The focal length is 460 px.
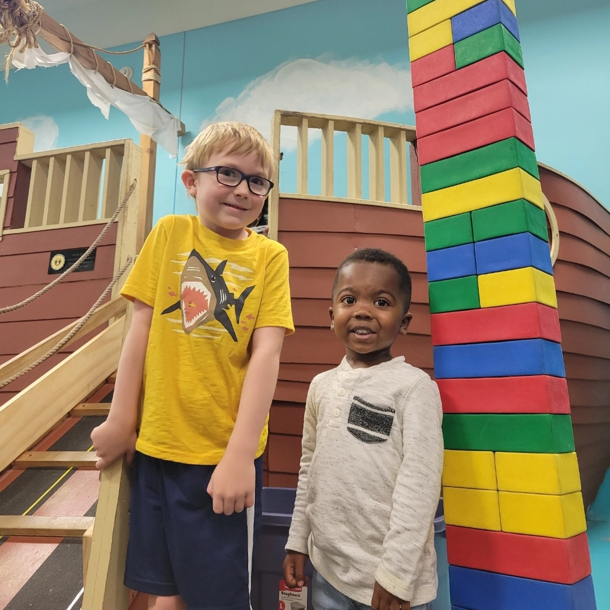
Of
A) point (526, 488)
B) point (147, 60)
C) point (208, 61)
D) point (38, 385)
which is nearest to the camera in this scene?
point (526, 488)

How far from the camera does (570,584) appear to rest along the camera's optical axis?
2.53 ft

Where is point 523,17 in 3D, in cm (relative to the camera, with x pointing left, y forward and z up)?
(-156, 326, 205)

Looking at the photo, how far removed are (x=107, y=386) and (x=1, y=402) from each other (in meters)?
0.81

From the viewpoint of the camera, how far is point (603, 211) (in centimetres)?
258

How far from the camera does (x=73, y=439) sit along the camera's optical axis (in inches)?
79.7

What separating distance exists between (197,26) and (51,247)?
2.81 meters

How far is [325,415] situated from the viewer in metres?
0.98

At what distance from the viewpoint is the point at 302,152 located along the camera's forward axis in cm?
217

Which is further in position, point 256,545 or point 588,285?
point 588,285

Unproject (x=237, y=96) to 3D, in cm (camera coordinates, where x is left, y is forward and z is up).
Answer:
(60, 404, 184)

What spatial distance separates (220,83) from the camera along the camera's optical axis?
4141 millimetres

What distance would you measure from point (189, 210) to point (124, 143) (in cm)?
122

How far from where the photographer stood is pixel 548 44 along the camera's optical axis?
10.3 feet

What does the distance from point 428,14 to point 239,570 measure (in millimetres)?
1277

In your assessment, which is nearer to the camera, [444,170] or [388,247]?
[444,170]

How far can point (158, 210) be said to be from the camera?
4.04 m

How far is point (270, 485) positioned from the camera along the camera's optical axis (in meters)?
1.90

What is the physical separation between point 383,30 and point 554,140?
5.57ft

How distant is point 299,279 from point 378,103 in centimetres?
220

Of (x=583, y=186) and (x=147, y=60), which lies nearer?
(x=583, y=186)

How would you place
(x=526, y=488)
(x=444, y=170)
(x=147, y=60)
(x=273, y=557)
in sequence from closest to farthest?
(x=526, y=488)
(x=444, y=170)
(x=273, y=557)
(x=147, y=60)

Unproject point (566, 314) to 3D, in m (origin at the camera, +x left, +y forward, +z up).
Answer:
(-1.26, 2.20, -0.04)
